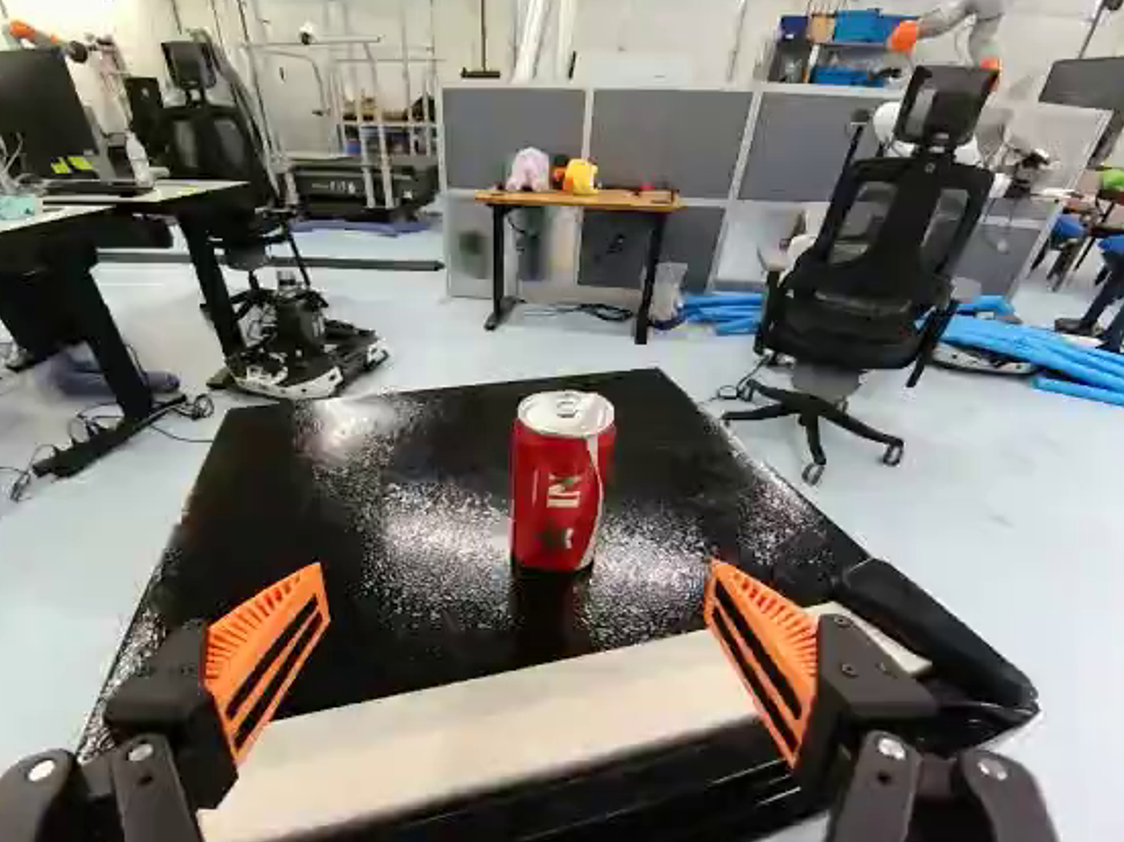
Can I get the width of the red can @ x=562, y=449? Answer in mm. I'd estimate 52 millimeters.
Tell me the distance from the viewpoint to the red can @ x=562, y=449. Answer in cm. The depth is 25.8 centimeters.
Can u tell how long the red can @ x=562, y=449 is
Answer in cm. It measures roughly 11.1 centimeters.
